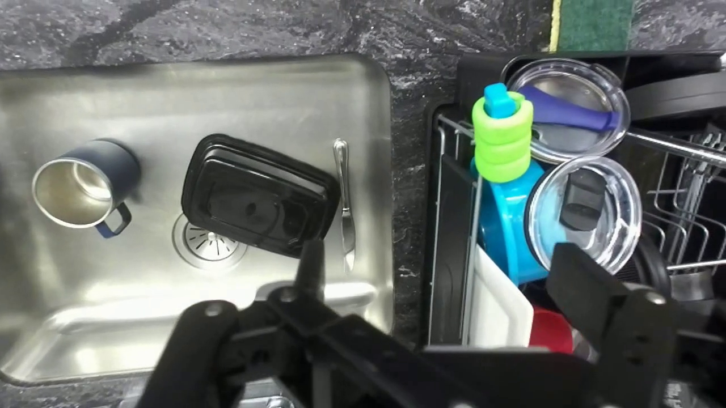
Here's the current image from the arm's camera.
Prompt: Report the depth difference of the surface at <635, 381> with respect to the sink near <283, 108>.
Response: -52.1 cm.

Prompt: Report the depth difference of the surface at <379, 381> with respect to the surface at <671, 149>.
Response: -21.8 cm.

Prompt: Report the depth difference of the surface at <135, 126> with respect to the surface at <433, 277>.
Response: 11.6 cm.

